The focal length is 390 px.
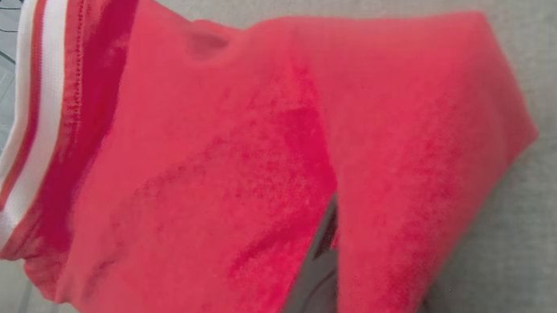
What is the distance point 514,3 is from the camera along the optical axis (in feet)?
0.315

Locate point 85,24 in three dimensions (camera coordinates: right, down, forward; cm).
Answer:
(-7.0, -4.9, 15.6)

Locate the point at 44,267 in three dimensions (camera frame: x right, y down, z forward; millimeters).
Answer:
(-98, 47, 191)

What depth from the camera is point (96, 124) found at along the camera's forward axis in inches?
6.49

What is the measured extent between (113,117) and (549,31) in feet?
0.497

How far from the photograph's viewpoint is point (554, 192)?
2.98 inches

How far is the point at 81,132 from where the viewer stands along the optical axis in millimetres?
165

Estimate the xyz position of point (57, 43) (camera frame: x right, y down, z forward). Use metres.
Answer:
(-0.079, -0.042, 0.157)

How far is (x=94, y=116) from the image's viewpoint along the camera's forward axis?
16.4cm

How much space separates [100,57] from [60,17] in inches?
0.74

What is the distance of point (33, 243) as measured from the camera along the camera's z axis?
0.606ft

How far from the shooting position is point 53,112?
0.536ft

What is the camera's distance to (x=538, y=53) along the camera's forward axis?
3.42 inches

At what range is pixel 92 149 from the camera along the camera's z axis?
0.168 meters
